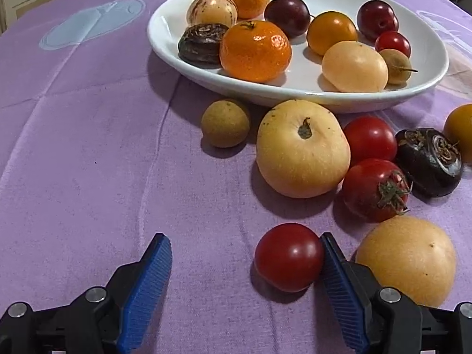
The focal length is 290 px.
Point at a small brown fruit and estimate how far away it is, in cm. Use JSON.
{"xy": [225, 129], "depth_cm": 14.9}
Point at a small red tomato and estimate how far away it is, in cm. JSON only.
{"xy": [289, 257], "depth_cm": 10.2}
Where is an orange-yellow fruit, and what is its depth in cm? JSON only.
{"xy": [469, 134], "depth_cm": 13.5}
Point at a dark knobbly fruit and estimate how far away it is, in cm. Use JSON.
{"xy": [429, 162], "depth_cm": 12.8}
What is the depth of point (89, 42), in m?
0.275
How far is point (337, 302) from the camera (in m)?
0.089
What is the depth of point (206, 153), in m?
0.163
